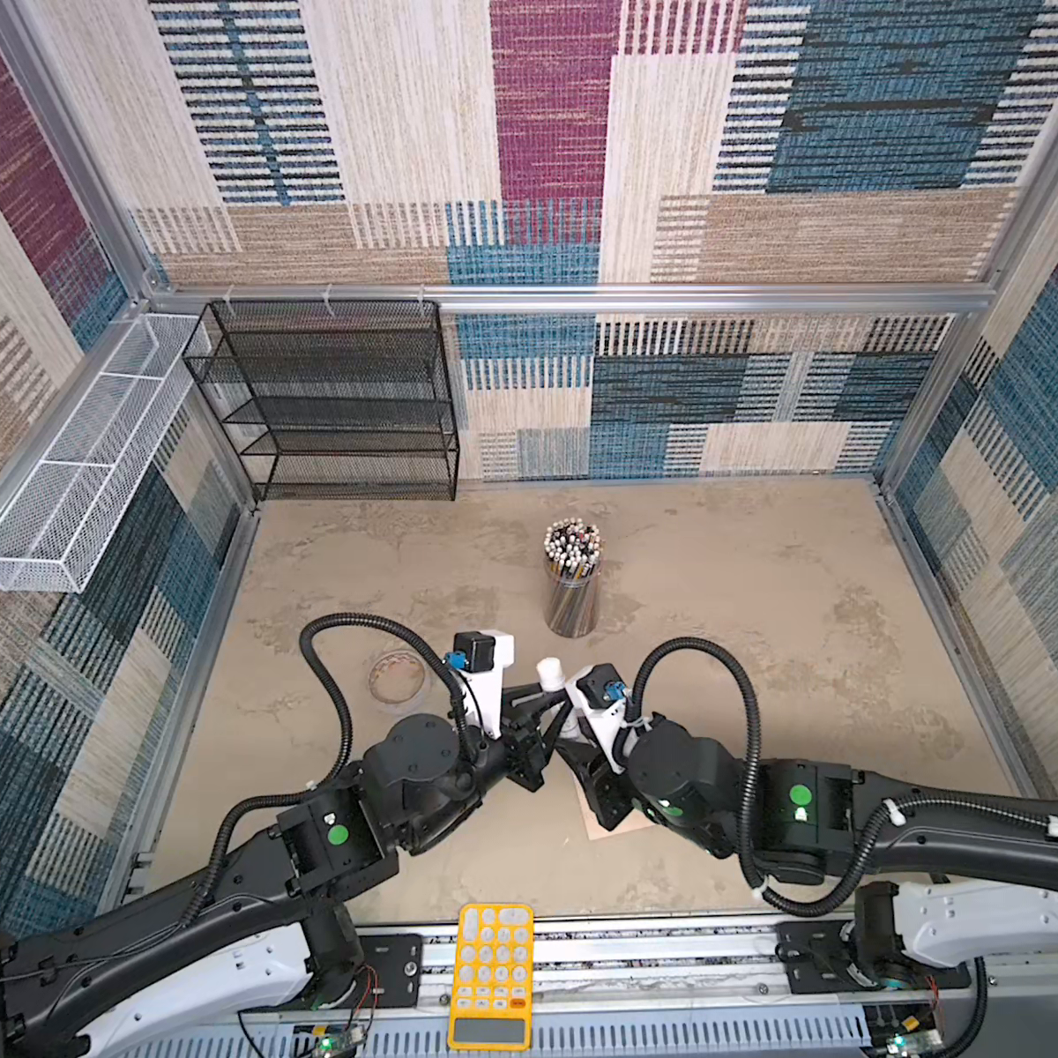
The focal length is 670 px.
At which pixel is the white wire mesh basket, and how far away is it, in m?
(47, 536), 0.713 m
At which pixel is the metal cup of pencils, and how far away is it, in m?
(572, 547), 0.890 m
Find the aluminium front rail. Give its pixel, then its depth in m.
(722, 960), 0.767 m
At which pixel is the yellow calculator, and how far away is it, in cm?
(491, 996), 71.9 cm
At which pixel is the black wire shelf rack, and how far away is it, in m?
(316, 400), 1.115 m
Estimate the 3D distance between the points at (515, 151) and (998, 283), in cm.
68.7
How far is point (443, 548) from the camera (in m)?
1.140
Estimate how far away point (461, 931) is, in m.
0.769
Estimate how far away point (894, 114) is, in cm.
79.5
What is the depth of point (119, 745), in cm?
88.9
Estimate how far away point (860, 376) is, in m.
1.098
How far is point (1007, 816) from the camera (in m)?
0.453
